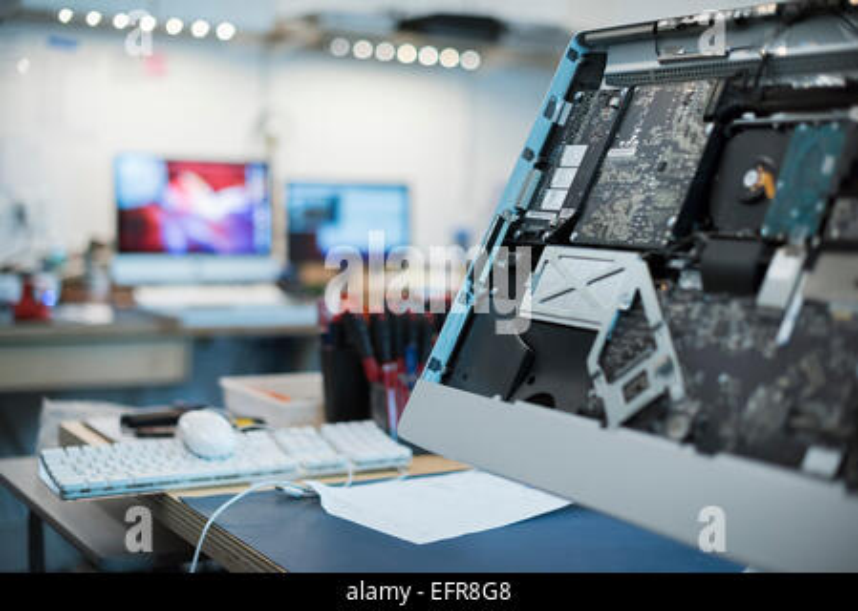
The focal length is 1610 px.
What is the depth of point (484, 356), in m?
1.680
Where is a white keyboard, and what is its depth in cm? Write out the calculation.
Pixel: (239, 466)
Endpoints: (44, 474), (404, 447)
Size in pixels = √((404 - 44)² + (474 - 447)²) = 361 px
Real size ≈ 41.6 cm
Distance = focal length × real size / size in pixels = 1610 × 41.6 / 361 = 185.5 cm
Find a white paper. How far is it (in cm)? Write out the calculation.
Pixel: (436, 505)
Endpoints: (321, 505), (568, 503)
Size in pixels = √((568 - 321)² + (505 - 503)²) = 247 px
Real size ≈ 27.1 cm
Distance = focal length × real size / size in pixels = 1610 × 27.1 / 247 = 176.6 cm
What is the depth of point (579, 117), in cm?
170.6
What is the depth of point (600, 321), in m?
1.613
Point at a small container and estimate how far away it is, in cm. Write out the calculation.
Pixel: (276, 398)
Endpoints: (224, 394), (321, 401)
Size in pixels = √((321 - 224)² + (401 - 394)²) = 97 px
Real size ≈ 13.1 cm
Distance = focal length × real size / size in pixels = 1610 × 13.1 / 97 = 217.4 cm
